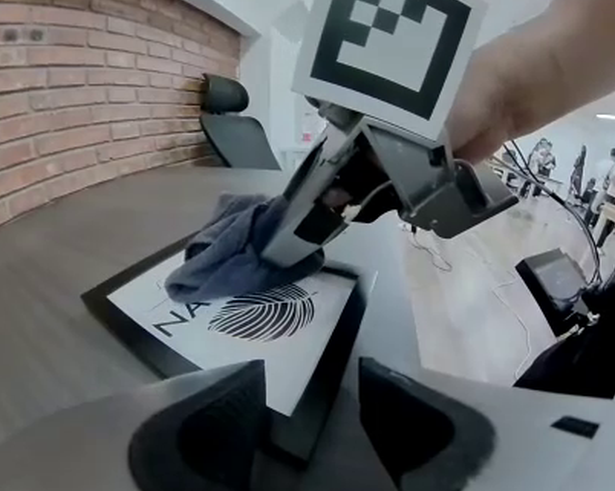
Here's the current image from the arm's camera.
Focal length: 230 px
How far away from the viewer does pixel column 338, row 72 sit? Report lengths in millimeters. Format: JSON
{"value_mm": 95}

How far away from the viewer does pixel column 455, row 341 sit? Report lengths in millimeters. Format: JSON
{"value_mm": 1078}

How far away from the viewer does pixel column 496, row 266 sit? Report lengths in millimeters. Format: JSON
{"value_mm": 1770}

